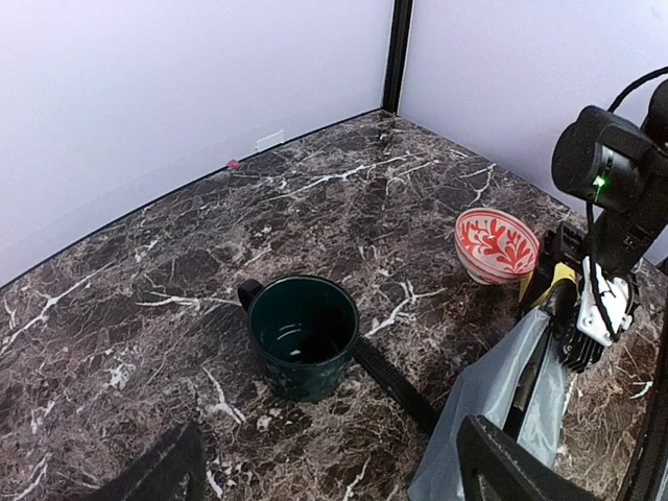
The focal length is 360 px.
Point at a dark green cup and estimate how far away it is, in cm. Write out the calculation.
Position in the image: (303, 317)
Edge pixels: (290, 276), (325, 397)
Apparent size = sqrt((325 - 290)^2 + (397 - 276)^2) = 126 px
True size ≈ 11.0 cm
Distance = focal length * true size / apparent size = 360 * 11.0 / 126 = 31.4 cm
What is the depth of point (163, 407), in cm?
29.4
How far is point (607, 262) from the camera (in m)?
0.244
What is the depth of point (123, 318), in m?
0.361
